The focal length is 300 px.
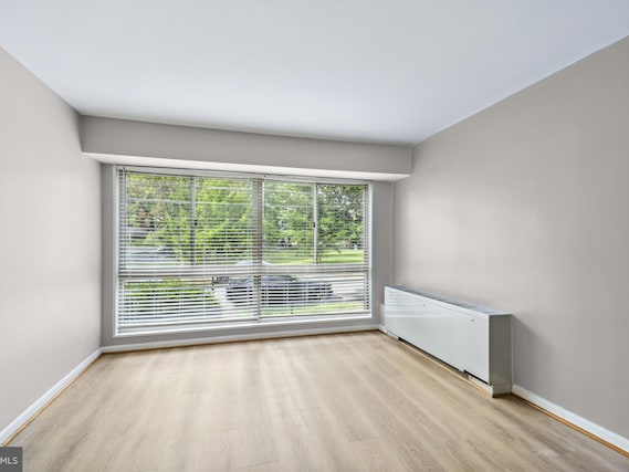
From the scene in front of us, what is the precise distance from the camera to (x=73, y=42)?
72.9 inches

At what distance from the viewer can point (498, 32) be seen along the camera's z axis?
1.88 meters

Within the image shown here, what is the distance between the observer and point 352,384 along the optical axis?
2.79 metres

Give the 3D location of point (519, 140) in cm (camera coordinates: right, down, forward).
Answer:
(176, -82, 268)

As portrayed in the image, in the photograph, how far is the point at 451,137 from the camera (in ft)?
11.3

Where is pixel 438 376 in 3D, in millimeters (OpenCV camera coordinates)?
(1212, 1387, 3006)

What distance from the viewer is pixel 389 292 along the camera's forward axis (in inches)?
164

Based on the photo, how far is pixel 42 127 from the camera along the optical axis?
89.6 inches

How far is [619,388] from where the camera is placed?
78.6 inches

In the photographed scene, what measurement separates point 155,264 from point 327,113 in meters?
2.72

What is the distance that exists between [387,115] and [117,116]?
281 cm

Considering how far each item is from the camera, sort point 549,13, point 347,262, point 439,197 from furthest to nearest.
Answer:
point 347,262
point 439,197
point 549,13

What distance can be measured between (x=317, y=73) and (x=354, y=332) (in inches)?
135

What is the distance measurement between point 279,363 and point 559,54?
11.6ft

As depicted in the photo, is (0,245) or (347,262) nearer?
(0,245)

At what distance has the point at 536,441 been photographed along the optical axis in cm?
204

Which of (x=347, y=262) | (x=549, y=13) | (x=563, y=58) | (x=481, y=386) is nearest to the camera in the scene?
(x=549, y=13)

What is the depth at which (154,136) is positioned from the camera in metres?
3.14

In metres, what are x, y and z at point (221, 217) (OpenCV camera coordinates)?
(-1.24, -0.25, 3.87)

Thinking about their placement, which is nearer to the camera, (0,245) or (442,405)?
(0,245)

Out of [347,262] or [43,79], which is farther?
[347,262]

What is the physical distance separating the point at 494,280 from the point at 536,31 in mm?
1963

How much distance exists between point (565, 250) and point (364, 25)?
214 cm
